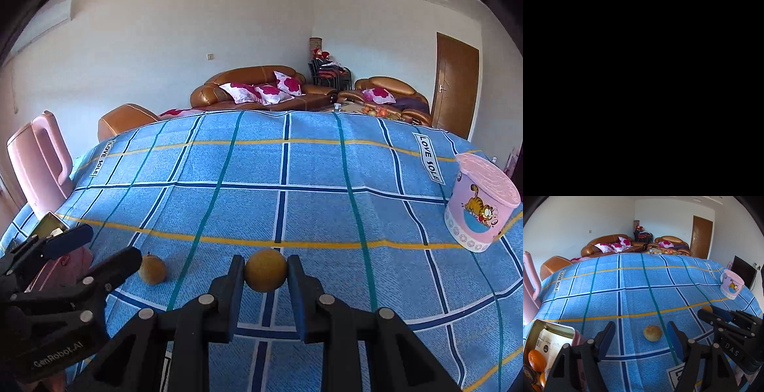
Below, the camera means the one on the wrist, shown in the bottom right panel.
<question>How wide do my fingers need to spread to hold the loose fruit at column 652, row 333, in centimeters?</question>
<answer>3.0</answer>
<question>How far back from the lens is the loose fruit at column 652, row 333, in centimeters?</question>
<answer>12.9</answer>
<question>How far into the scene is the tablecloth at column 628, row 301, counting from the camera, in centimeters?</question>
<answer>20.0</answer>
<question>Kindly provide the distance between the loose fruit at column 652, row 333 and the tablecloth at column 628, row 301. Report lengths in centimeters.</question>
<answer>9.5</answer>
